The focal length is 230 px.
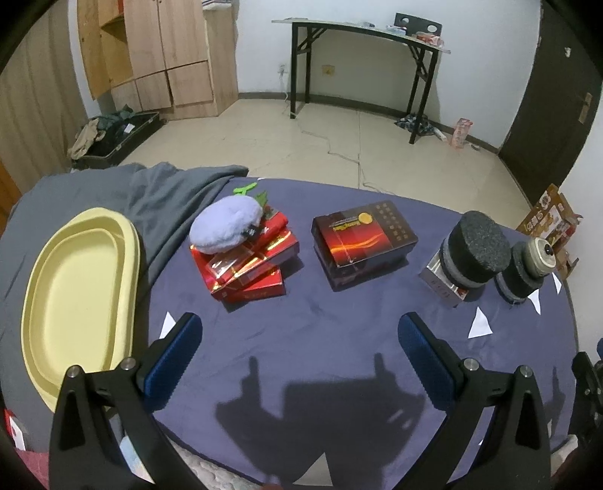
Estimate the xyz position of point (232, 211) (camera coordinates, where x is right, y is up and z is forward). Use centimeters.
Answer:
(-4.9, 2.6, 16.8)

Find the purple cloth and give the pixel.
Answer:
(301, 339)

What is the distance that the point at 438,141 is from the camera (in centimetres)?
137.8

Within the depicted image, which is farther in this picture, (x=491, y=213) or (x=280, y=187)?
(x=491, y=213)

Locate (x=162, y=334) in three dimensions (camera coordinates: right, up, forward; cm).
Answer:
(-13.6, -8.9, 19.1)

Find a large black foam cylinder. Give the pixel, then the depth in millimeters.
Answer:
[473,249], 159 millimeters

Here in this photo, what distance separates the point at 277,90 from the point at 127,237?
1835 mm

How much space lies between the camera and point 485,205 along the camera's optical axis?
1.024m

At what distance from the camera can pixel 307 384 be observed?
0.170 meters

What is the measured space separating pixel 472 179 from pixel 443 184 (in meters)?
0.347

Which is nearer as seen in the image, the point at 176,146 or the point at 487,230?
the point at 487,230

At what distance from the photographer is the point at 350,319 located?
0.202m

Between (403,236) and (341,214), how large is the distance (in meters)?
0.061

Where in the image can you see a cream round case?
(541, 256)

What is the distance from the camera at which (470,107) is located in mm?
1234

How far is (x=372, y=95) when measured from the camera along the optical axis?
4.778ft

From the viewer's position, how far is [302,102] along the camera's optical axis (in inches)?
61.61

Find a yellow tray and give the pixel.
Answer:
(75, 301)

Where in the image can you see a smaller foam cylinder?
(518,274)

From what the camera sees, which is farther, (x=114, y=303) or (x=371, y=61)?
(x=371, y=61)

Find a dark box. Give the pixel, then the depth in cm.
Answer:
[363, 241], 19.3 cm

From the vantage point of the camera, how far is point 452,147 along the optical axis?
4.482 feet

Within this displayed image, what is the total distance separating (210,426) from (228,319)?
0.106 m
